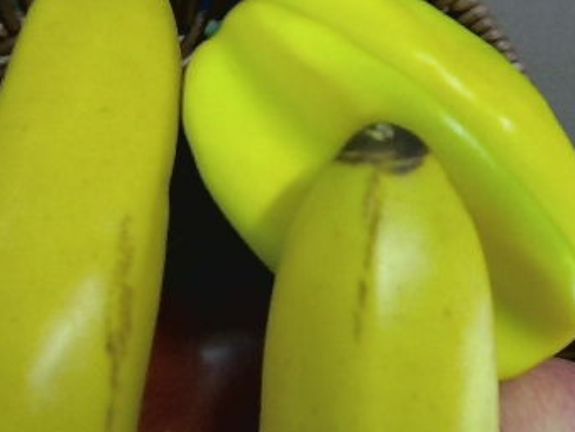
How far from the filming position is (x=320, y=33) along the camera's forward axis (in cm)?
14.9

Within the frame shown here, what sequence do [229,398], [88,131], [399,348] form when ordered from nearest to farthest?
[399,348]
[88,131]
[229,398]

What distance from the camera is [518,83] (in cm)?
15.8

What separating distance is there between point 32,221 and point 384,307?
0.061 metres

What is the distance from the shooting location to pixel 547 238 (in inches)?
5.81

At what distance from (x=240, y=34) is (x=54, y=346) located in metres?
0.070

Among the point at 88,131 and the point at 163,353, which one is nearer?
the point at 88,131

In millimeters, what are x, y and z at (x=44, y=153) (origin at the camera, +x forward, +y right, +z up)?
(139, -43, 11)

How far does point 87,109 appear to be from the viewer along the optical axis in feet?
0.475

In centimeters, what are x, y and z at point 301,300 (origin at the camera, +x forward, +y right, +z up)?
(13.4, 0.2, -1.4)

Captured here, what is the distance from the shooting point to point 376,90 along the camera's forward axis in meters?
0.145

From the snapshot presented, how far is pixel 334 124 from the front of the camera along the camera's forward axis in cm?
14.7

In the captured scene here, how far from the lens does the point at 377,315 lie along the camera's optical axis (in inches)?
4.86

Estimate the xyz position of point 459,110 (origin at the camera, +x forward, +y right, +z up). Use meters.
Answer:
(0.145, 0.032, 0.020)

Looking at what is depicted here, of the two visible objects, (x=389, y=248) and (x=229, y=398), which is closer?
(x=389, y=248)

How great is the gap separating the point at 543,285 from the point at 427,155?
3.9 cm

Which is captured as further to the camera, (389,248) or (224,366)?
(224,366)

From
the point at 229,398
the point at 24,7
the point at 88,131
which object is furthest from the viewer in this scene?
the point at 24,7

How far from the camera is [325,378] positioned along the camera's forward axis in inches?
5.01

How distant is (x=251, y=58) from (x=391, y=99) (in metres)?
0.030

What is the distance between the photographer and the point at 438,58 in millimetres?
148

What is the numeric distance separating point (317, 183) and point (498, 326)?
5.0 cm

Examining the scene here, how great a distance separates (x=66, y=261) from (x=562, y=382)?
0.360 feet
